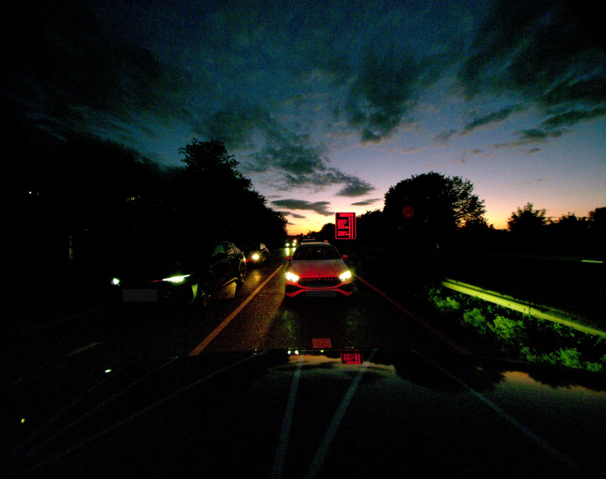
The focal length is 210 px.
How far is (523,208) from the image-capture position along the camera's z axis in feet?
94.5

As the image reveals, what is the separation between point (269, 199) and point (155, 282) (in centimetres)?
5945

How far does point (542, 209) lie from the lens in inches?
1115

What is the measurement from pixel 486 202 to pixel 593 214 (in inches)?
2485

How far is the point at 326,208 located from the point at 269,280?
1868 centimetres

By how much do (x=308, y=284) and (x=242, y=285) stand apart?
12.3ft

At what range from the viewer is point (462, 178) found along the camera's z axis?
1169 inches

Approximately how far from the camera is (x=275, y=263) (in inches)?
605

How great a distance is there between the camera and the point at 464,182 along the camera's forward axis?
29578 mm

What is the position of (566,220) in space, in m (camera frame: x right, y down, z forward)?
(58.88, -4.84, 47.75)

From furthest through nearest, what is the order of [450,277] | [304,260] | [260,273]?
[260,273] > [304,260] > [450,277]

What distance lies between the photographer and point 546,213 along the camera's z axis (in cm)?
2740

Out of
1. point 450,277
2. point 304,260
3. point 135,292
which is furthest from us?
point 304,260

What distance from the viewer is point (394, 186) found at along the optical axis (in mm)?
37554

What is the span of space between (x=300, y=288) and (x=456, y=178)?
33766 millimetres

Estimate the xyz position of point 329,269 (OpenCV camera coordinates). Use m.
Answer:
(0.66, 0.73, 5.63)

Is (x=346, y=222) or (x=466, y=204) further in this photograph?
(x=466, y=204)

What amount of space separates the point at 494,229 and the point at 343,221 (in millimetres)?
58749

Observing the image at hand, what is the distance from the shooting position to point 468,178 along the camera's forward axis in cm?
2868

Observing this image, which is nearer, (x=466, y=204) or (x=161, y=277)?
(x=161, y=277)

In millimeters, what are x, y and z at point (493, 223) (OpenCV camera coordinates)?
(55325, -5297, 62090)

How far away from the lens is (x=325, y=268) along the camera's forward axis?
5.73 m

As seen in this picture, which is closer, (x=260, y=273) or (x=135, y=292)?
(x=135, y=292)
